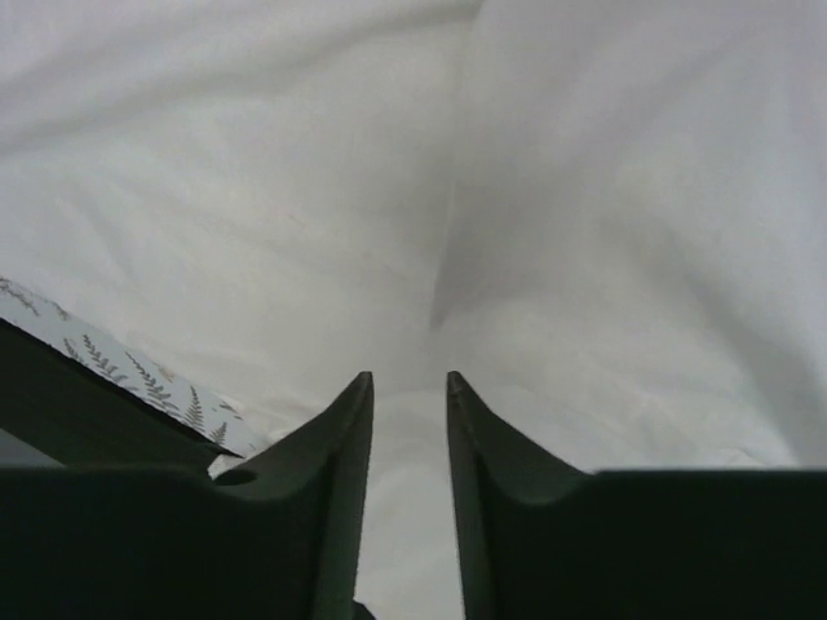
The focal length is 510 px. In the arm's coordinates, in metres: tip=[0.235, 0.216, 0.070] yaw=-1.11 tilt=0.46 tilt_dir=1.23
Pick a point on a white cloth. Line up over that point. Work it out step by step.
White cloth: pixel (230, 173)
Where the gripper would land: (459, 292)
Gap right in the image ≈ -0.095 m
Gap up in the image ≈ 0.038 m
Image right, in the arm's axes = (cos(yaw), sin(yaw)) = (cos(-1.11), sin(-1.11)) = (0.445, -0.896)
Image up, in the arm's axes = (-sin(yaw), cos(yaw)) = (0.896, 0.445)
Move = gap right · image right + gap up · image up = -0.095 · (0.445, -0.896) + 0.038 · (0.896, 0.445) = (-0.008, 0.102) m
Goal = tip + move = (0.235, 0.216) + (-0.008, 0.102) = (0.227, 0.318) m
Length of the move = √((-0.008)² + 0.102²) = 0.102 m
Already lined up (within 0.02 m)? 0.102 ≥ 0.02, so no
